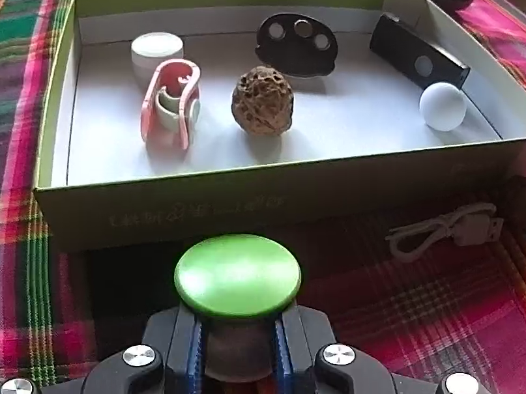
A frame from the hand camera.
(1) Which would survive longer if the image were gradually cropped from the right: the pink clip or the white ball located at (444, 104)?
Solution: the pink clip
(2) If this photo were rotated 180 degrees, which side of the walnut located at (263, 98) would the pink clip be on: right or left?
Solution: right
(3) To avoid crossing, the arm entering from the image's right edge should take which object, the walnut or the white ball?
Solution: the white ball
